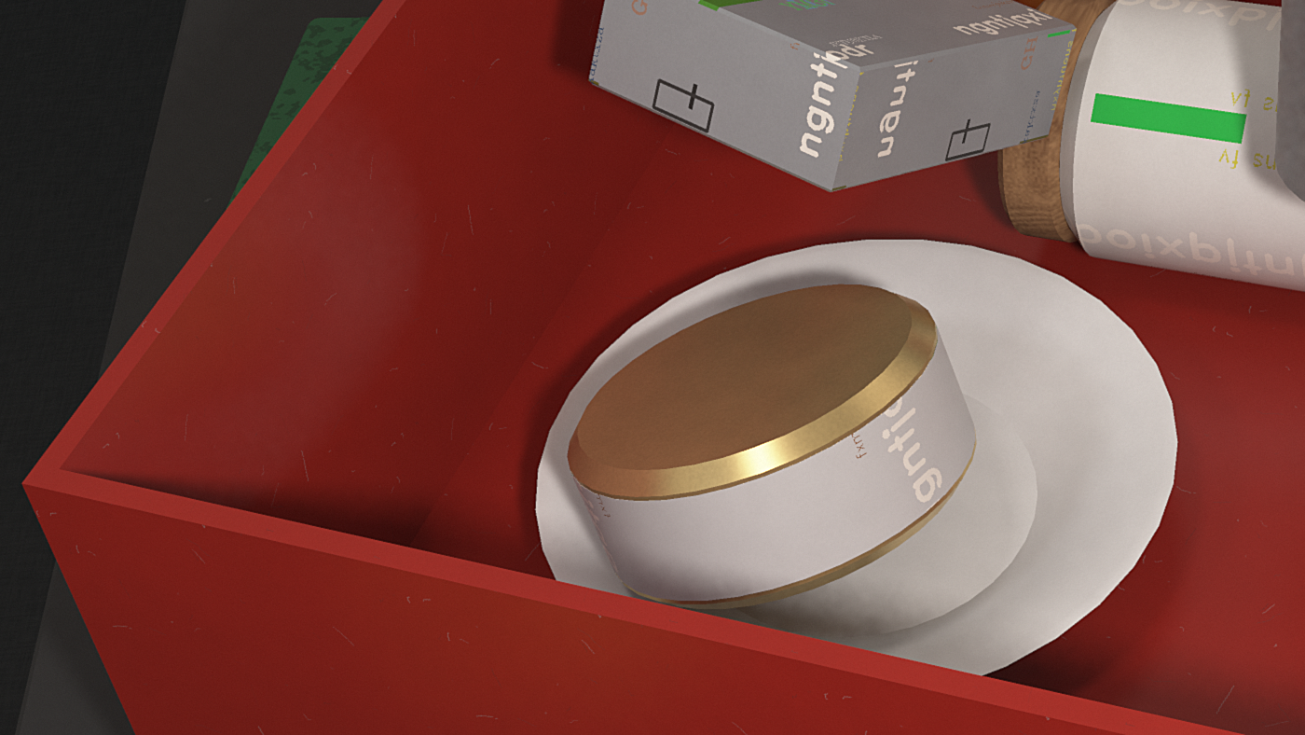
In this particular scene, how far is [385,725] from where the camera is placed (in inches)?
23.27

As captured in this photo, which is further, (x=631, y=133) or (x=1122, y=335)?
(x=631, y=133)

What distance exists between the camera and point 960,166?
78.2cm

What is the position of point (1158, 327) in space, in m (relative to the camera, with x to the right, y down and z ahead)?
(0.119, -0.009, 0.728)

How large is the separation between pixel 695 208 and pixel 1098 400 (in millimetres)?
137

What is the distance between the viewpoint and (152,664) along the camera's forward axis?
61.2 cm

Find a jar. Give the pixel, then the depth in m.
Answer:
(1164, 143), 0.697 m

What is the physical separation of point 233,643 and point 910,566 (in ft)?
0.539

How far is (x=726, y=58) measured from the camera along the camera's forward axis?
2.144ft

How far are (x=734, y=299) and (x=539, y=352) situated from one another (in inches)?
2.14

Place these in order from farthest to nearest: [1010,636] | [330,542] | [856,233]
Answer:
[856,233] → [1010,636] → [330,542]

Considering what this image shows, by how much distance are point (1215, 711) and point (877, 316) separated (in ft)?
0.360

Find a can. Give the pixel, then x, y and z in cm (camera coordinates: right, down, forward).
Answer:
[773,447], at (2.5, 1.6, 63.0)

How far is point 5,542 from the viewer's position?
179.4 cm

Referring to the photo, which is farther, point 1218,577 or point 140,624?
point 1218,577

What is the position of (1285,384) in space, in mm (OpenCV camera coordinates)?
(145, 4, 708)

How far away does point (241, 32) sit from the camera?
88.2 centimetres

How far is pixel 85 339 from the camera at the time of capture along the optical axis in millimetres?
1912

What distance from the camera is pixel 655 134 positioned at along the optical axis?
804mm
